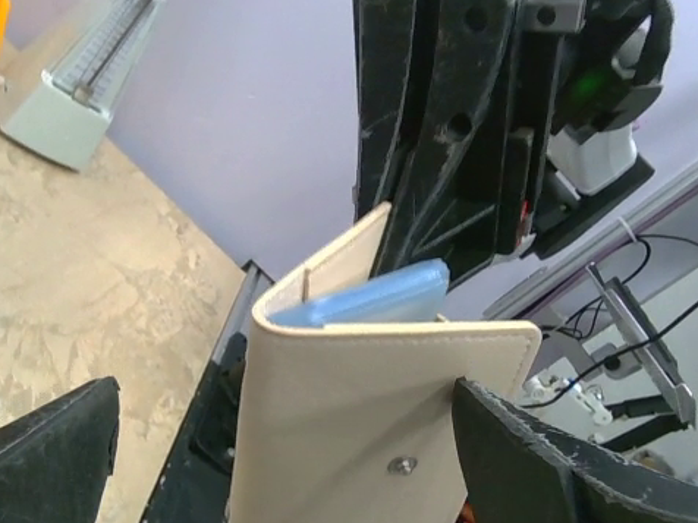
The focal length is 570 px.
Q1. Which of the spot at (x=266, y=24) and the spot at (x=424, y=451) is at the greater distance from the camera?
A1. the spot at (x=266, y=24)

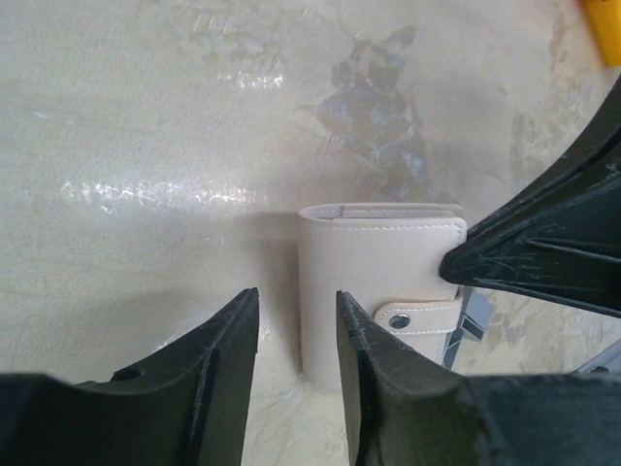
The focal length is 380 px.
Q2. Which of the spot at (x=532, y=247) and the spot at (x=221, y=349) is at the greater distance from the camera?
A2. the spot at (x=532, y=247)

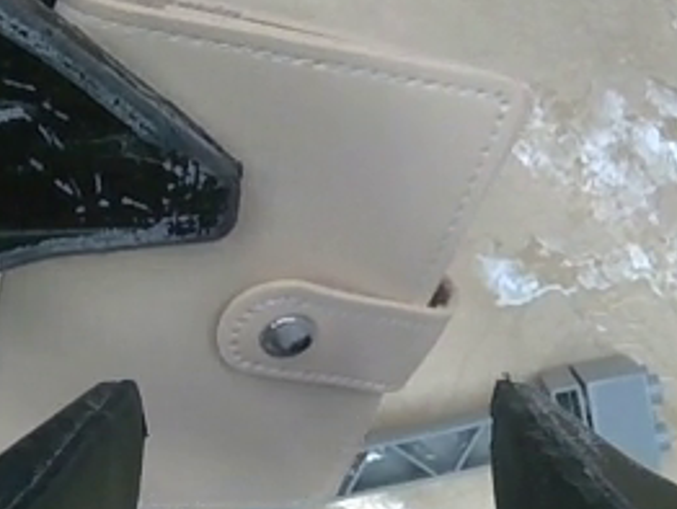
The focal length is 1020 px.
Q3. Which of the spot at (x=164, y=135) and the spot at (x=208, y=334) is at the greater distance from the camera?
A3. the spot at (x=208, y=334)

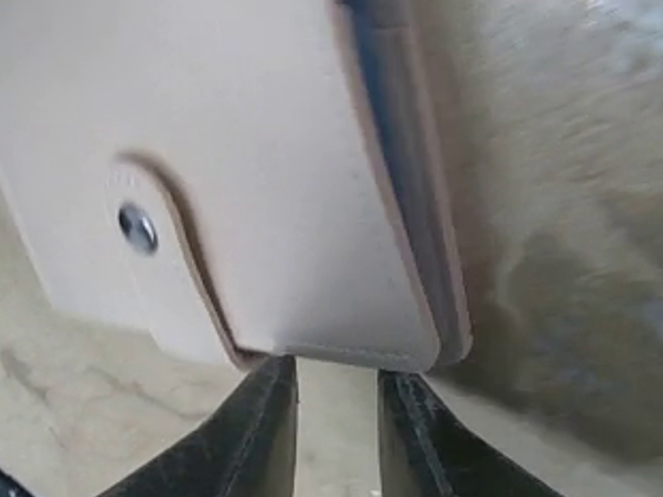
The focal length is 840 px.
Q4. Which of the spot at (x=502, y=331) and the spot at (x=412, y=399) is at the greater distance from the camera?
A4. the spot at (x=502, y=331)

